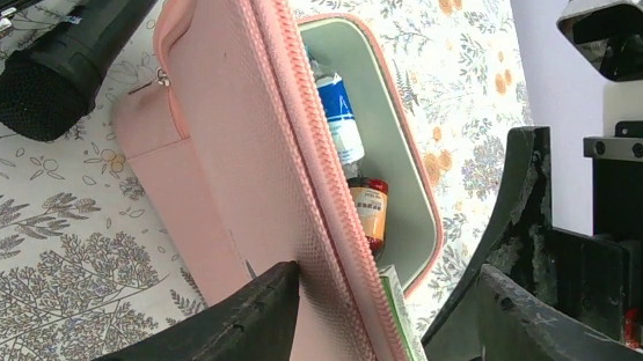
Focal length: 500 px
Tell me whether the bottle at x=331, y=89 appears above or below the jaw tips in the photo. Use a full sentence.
The bottle at x=331, y=89 appears above the jaw tips in the photo.
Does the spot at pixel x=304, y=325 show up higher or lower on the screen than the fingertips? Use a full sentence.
The spot at pixel x=304, y=325 is lower in the photo.
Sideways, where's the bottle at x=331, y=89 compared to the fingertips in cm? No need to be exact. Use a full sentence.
The lateral move that lines the hand up with the bottle at x=331, y=89 is 5 cm to the left.
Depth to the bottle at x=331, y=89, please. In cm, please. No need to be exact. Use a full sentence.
The z-distance from the camera to the bottle at x=331, y=89 is 47 cm.
